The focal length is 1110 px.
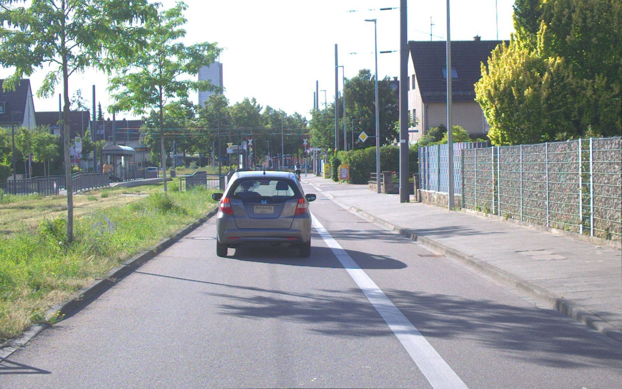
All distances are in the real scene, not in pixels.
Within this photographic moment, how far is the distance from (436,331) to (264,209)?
7.81m

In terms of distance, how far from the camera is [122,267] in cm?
1629

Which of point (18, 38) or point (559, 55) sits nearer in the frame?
point (18, 38)

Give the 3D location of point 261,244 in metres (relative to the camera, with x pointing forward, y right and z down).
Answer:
(18.54, -0.79, 0.89)

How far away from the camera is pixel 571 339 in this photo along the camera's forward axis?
10.7 metres

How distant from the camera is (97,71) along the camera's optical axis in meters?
18.9

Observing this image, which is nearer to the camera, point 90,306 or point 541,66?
point 90,306

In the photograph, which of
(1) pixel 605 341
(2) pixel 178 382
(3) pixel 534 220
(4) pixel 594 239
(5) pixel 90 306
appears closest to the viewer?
(2) pixel 178 382

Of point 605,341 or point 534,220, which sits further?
point 534,220

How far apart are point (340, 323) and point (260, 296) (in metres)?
2.48

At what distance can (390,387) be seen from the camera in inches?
324

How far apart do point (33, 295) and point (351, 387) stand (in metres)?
5.57

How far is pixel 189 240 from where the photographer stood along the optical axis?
78.2ft

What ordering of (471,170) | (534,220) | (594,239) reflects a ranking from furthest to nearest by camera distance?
(471,170), (534,220), (594,239)

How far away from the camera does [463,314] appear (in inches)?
484

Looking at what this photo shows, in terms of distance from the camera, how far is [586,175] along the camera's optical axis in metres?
21.1

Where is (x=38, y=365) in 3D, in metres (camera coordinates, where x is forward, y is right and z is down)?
(9.04, -2.20, 1.42)

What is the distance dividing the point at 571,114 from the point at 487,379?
76.7ft

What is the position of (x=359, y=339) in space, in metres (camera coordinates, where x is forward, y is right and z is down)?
(10.48, 0.47, 1.39)

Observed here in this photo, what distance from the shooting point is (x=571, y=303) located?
491 inches

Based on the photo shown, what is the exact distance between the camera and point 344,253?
2072 cm

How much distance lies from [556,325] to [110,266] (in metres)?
6.78

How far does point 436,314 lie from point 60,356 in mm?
4425
